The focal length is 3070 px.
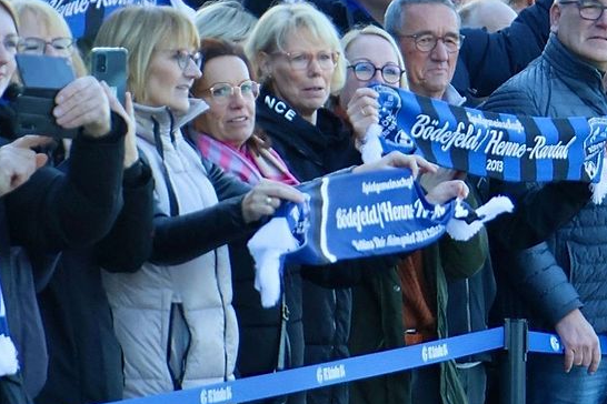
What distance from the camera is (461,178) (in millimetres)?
11559

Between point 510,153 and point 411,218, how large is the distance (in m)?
1.01

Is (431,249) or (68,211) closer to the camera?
(68,211)

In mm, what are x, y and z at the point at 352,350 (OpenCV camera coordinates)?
(176, 529, 10941)

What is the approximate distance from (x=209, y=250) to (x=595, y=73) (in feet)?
11.7

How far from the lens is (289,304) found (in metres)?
10.2

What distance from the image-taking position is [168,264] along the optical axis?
9.36 meters

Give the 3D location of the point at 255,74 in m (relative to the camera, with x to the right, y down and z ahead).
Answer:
(-0.17, -0.46, 10.98)

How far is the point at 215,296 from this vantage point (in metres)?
9.51

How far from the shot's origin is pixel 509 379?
38.7 ft

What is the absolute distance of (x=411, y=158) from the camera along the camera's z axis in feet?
34.6

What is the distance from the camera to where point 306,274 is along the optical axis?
1046 centimetres

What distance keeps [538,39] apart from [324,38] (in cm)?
306

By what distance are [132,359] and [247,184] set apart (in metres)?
1.11

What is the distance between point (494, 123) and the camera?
1143cm

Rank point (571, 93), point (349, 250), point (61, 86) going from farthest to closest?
1. point (571, 93)
2. point (349, 250)
3. point (61, 86)

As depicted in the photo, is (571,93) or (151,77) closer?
(151,77)

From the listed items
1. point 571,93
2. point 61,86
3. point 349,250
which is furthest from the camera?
point 571,93

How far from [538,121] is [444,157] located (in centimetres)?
60

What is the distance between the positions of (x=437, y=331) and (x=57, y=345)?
2.74 meters

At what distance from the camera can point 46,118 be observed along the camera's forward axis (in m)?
8.21

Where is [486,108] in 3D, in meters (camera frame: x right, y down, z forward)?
(0.74, -0.38, 12.33)

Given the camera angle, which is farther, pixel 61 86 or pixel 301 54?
pixel 301 54
